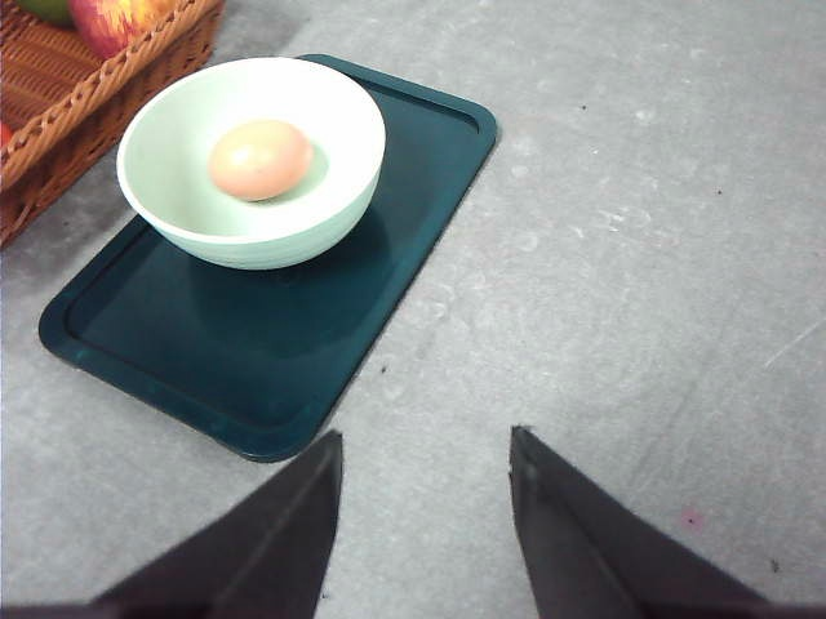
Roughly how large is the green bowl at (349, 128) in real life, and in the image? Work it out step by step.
True size ≈ 12.7 cm
Edge pixels: (116, 163), (381, 163)
Size in the image = 381 − 116 = 265 px
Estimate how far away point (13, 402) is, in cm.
28.9
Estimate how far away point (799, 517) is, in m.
0.26
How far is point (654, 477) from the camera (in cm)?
27.2
